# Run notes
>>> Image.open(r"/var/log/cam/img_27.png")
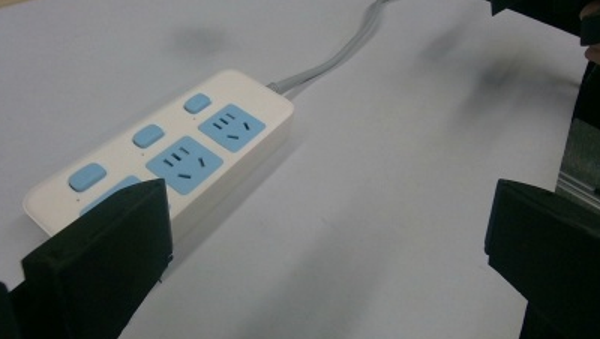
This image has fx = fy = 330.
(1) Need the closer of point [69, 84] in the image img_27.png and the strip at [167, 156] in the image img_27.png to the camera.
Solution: The strip at [167, 156] in the image img_27.png is closer to the camera.
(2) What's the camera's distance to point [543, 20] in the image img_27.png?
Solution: Roughly 19.2 inches.
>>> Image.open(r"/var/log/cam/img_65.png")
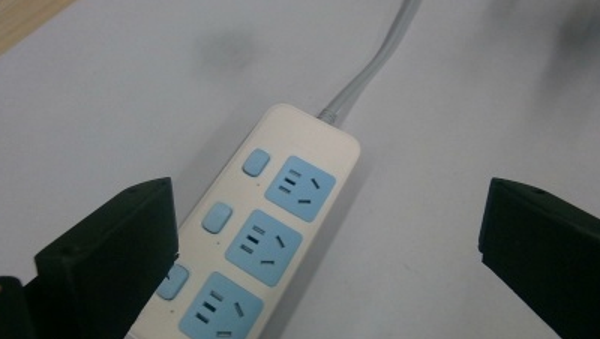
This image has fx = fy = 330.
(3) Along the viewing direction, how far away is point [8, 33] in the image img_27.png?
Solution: Its depth is about 11.6 inches.
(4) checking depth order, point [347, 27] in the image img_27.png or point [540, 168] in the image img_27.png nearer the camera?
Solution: Point [540, 168] in the image img_27.png.
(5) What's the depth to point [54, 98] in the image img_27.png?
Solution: Close to 10.1 inches.
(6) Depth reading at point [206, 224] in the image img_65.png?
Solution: It's about 7.6 inches away.
